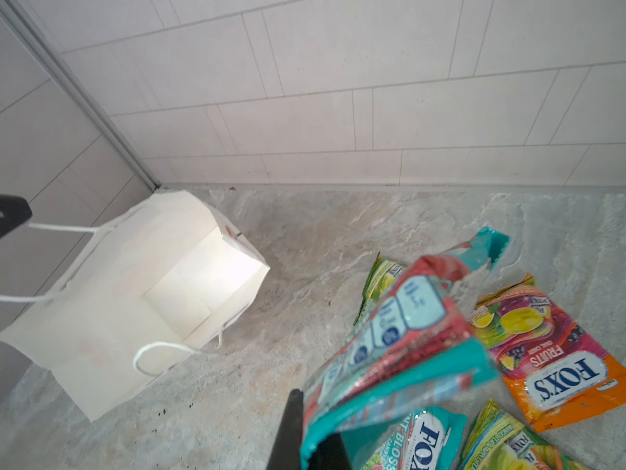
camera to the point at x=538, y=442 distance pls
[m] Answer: 0.294 m.
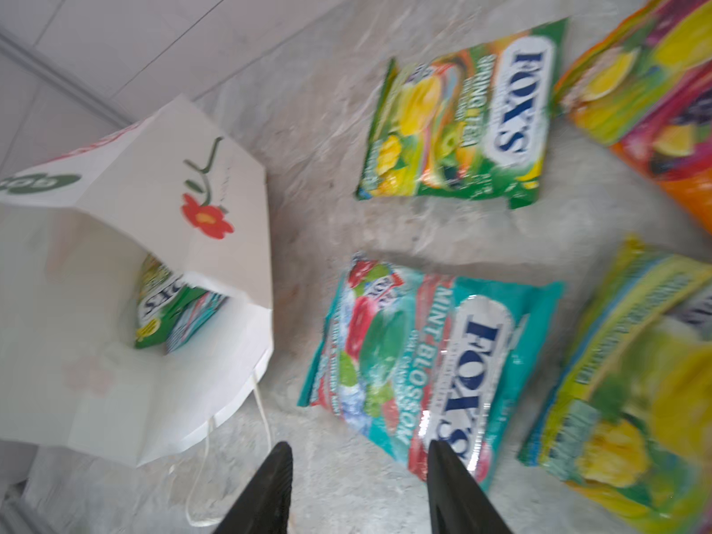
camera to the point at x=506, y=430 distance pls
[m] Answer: 0.180 m.
